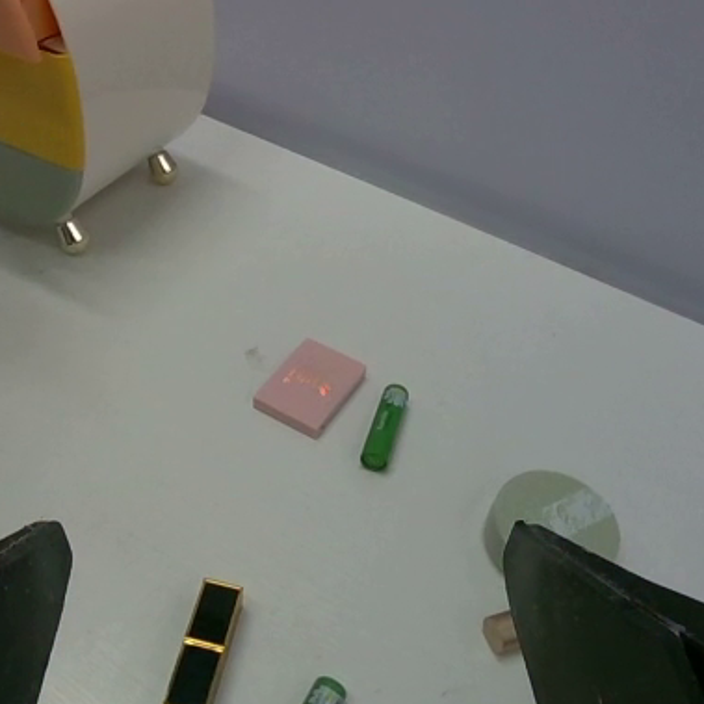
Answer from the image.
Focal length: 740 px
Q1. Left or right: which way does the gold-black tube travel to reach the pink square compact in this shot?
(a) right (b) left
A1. (a)

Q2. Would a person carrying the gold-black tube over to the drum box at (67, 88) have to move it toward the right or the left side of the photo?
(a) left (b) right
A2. (a)

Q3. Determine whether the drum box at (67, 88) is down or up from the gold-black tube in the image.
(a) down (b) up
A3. (b)

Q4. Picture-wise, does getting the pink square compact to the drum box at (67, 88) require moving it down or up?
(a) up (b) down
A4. (a)

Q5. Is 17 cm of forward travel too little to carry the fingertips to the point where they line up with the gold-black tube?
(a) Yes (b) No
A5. (b)

